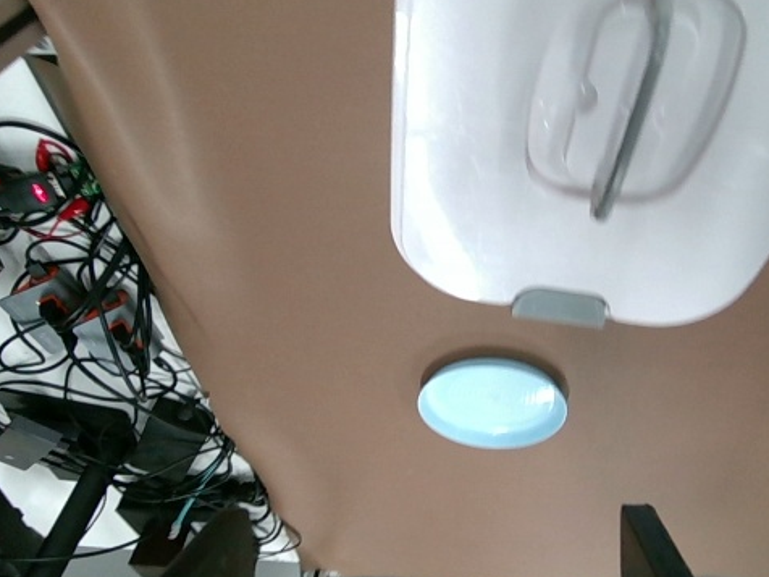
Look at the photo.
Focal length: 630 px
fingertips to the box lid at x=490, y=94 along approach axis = 178 millimeters
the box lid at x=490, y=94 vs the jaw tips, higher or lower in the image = higher
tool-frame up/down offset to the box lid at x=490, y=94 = 142 millimeters up
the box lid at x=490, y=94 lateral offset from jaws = 19 millimeters right
